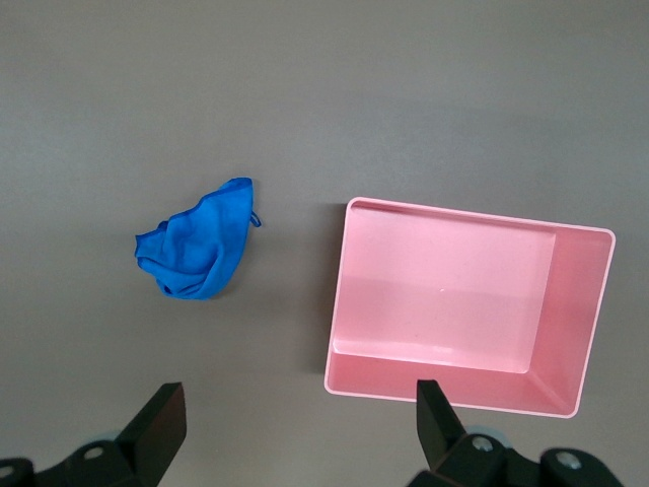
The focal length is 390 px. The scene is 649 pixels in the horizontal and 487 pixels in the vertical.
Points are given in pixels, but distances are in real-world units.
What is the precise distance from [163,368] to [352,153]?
1.376 ft

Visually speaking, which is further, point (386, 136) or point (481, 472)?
point (386, 136)

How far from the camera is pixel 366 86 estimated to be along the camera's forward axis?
0.531m

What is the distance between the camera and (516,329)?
57.7 cm

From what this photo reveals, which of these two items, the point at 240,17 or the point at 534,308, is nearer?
the point at 240,17

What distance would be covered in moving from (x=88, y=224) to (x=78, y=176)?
0.226 feet

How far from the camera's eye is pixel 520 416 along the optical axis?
59.7 cm

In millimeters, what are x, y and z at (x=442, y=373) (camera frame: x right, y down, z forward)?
(165, 184, 559)

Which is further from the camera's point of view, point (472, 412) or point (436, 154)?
point (472, 412)

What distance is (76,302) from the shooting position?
0.567 metres

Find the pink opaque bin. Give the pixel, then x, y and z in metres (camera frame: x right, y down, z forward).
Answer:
(445, 304), at (0.172, 0.087, 0.569)

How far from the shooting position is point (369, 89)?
531 millimetres

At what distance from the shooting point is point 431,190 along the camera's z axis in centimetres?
55.0

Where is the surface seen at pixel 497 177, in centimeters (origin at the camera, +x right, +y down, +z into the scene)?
(23.9, -9.6, 54.8)

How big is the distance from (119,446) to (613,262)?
661 millimetres

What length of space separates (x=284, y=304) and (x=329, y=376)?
0.127 meters

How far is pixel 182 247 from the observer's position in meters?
0.528

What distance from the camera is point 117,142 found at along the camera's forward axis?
538 mm
